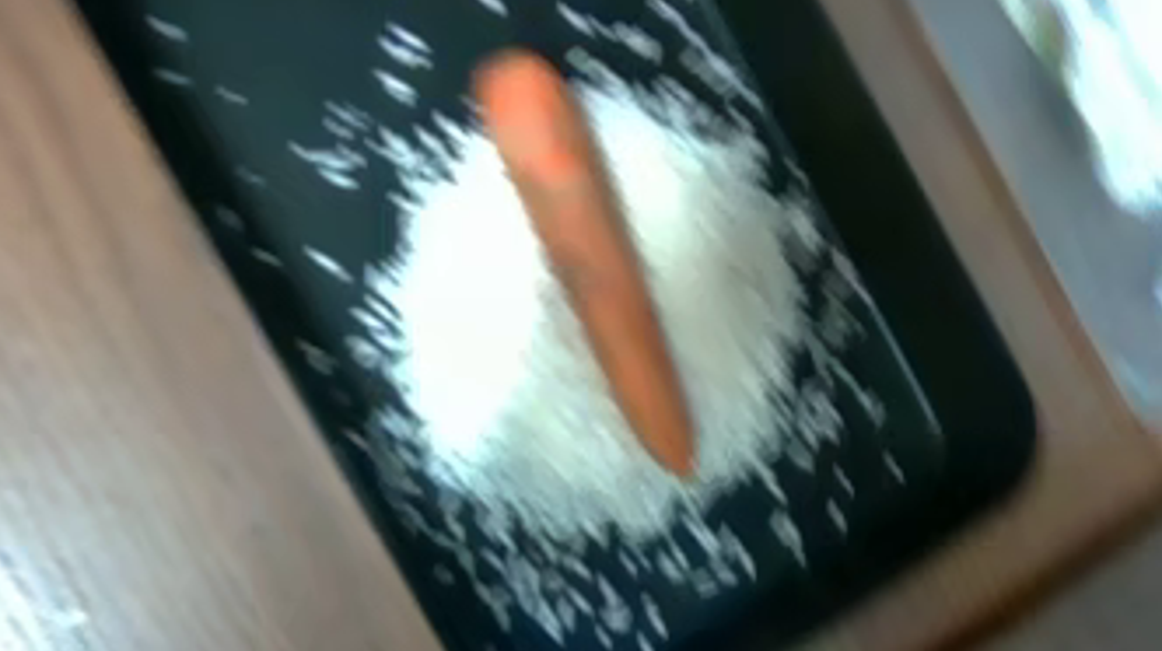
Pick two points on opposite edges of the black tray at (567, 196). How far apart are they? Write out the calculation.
True size ≈ 19.3 cm
Edges: (282, 358), (837, 45)
Apparent size = √((837 − 282)² + (358 − 45)²) = 637 px
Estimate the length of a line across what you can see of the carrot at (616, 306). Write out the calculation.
True size ≈ 13.3 cm
Edges: (504, 51), (690, 474)
Apparent size = √((690 − 504)² + (474 − 51)²) = 462 px
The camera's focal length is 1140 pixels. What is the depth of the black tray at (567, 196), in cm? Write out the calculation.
Distance = focal length × true size / apparent size = 1140 × 19.3 / 637 = 34.5 cm
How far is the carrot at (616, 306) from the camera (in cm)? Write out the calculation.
Distance = focal length × true size / apparent size = 1140 × 13.3 / 462 = 32.8 cm
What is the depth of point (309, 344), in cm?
32.1
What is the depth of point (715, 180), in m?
0.36
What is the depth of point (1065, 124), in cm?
35.1
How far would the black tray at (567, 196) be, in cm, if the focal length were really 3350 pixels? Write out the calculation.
Distance = focal length × true size / apparent size = 3350 × 19.3 / 637 = 101.5 cm
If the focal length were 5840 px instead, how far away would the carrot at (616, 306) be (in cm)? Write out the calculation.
Distance = focal length × true size / apparent size = 5840 × 13.3 / 462 = 168.1 cm
